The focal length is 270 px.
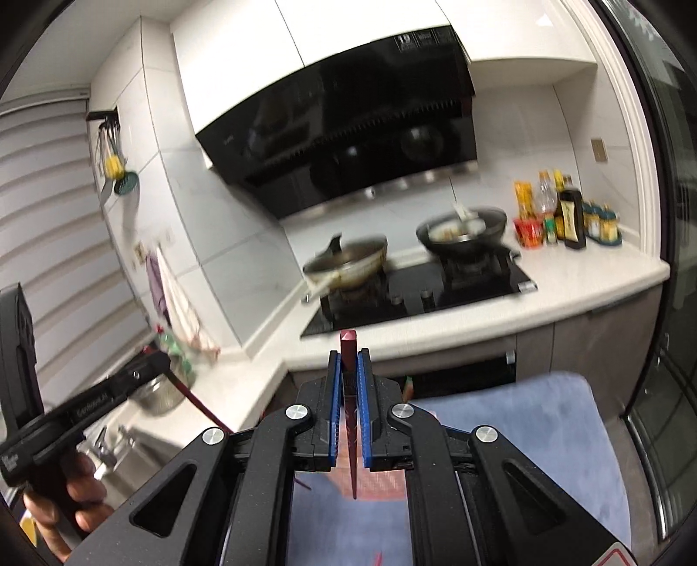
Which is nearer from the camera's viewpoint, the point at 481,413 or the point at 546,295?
the point at 481,413

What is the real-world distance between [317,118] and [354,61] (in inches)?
8.57

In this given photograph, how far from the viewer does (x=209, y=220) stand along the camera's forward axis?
79.1 centimetres

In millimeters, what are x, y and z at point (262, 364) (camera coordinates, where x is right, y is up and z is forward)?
(-279, -224, 801)

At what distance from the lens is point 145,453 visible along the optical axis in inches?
21.98

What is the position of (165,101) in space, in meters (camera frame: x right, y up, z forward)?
(-0.643, 0.665, 0.587)

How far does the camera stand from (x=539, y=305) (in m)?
0.57

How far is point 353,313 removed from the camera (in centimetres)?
90.8

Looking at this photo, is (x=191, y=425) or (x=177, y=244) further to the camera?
(x=177, y=244)

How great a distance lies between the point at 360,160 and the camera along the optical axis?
915 millimetres

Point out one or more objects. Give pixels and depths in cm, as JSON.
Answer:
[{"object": "wall", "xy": [150, 200], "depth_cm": 66.8}]

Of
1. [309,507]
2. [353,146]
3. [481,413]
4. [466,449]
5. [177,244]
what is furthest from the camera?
[353,146]

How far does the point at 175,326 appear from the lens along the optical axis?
78.4cm

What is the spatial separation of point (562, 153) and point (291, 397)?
1.48 meters

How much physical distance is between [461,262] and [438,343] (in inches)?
13.08

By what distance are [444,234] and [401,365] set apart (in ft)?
1.65

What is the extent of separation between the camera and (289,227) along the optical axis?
1.24m

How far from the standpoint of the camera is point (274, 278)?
1.09 metres
